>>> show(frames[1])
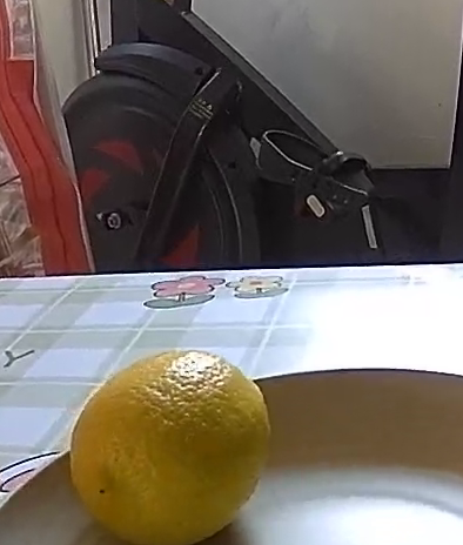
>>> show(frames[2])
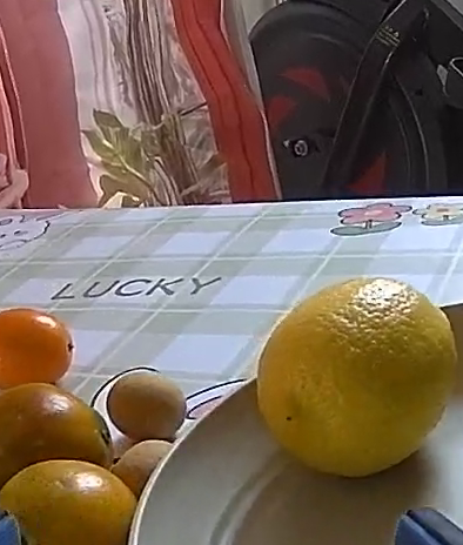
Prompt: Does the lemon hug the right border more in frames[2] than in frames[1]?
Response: Yes

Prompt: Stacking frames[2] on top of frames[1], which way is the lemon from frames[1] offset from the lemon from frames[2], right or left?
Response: Left

